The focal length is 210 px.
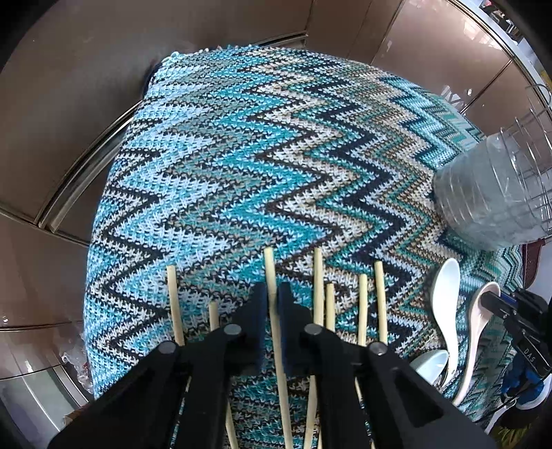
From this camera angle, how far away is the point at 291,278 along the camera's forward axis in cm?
12.6

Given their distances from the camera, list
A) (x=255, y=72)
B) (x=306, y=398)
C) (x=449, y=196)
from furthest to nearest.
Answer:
(x=255, y=72)
(x=449, y=196)
(x=306, y=398)

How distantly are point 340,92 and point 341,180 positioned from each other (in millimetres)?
106

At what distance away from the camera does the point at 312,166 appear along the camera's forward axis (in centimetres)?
14.5

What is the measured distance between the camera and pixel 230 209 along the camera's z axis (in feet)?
0.433

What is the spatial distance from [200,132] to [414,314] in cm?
21.7

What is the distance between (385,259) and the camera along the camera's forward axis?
0.135 metres

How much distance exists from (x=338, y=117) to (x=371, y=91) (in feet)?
0.249

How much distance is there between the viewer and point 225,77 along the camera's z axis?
0.533 ft

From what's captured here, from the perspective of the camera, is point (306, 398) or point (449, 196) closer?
point (306, 398)

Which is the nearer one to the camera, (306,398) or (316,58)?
(306,398)

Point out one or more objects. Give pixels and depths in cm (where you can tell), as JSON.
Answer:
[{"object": "holder", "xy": [500, 193]}, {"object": "zigzag mat", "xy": [242, 155], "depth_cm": 14.2}]

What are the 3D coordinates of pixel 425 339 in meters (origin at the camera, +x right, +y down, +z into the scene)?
(0.125, 0.087, 0.123)

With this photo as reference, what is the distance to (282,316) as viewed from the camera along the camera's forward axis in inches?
3.73

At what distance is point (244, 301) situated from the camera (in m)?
0.121

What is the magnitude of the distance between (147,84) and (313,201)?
241 mm

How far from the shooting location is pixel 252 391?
107 mm

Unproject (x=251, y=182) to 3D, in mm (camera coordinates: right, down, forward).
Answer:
(-14, -34, 138)
